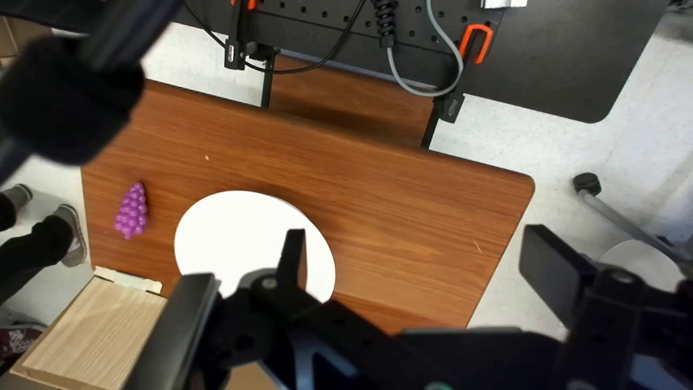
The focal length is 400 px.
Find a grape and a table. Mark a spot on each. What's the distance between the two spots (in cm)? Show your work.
Grape: pixel (131, 211), depth ≈ 54.3 cm
Table: pixel (390, 184), depth ≈ 48.6 cm
Gap across the image ≈ 34.9 cm
Depth gap = 54.3 - 48.6 = 5.7 cm
Distance = √(gap across the image² + depth gap²) = √(34.9² + 5.7²) = 35.4 cm
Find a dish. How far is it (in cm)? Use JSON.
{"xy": [235, 239], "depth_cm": 55.4}
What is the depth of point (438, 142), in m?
1.212
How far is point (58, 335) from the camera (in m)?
0.570
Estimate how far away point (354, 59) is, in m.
0.439
